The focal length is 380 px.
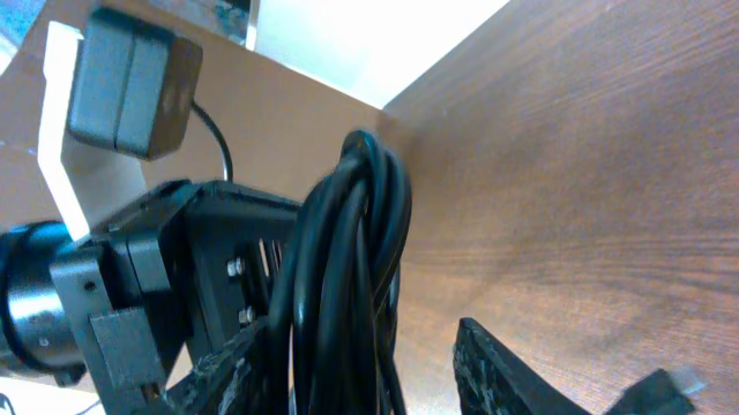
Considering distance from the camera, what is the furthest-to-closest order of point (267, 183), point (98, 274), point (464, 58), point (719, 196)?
1. point (267, 183)
2. point (464, 58)
3. point (719, 196)
4. point (98, 274)

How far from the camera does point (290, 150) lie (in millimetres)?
917

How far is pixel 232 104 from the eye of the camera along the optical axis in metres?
0.880

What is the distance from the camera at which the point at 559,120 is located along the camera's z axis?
375 mm

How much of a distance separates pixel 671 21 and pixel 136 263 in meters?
0.400

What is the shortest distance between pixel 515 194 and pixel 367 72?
56.9 cm

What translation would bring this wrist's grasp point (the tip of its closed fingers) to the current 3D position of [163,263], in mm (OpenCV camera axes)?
(-61, -18, 17)

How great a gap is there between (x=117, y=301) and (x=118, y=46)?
7.8 cm

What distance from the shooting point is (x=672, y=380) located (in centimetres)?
21.4

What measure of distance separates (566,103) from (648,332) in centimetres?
23.1

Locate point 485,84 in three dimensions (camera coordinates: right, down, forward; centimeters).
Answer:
(17.1, -17.4, 53.6)

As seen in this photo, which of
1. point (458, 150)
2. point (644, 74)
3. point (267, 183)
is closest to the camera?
point (644, 74)

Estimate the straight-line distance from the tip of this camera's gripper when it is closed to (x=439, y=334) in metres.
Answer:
0.363

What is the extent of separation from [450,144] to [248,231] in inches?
18.61

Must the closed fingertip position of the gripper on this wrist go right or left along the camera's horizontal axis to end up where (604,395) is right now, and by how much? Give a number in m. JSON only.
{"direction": "right", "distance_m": 0.157}

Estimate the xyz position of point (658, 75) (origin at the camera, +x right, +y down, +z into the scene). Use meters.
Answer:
(0.229, -0.102, 0.290)

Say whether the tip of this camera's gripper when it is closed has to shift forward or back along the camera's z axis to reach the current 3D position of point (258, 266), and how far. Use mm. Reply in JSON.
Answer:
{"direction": "forward", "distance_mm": 57}

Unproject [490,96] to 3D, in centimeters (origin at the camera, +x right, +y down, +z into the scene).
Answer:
(17.0, -15.1, 51.5)

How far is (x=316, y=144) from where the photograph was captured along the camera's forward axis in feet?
3.096

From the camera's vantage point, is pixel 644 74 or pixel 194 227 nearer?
pixel 194 227

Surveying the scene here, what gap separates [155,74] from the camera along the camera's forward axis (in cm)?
12.0

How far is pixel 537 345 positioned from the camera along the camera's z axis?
0.305 m

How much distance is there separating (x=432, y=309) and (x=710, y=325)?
0.282 m

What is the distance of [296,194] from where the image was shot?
908 mm

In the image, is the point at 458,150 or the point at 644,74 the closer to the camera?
the point at 644,74

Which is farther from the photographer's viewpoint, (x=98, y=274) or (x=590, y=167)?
(x=590, y=167)

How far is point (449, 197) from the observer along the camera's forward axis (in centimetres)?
51.7
